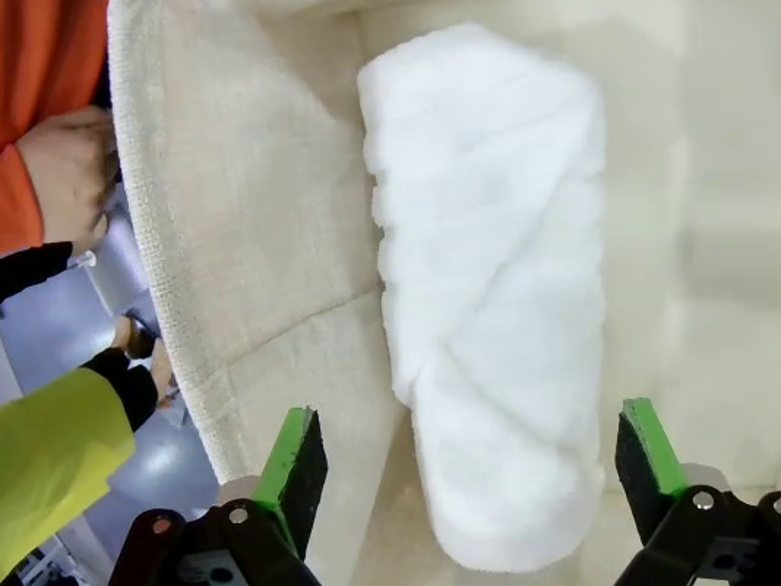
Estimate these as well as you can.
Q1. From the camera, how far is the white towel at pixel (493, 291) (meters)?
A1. roughly 0.175 meters

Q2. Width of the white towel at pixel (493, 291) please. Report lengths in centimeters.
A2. roughly 8.1 centimeters

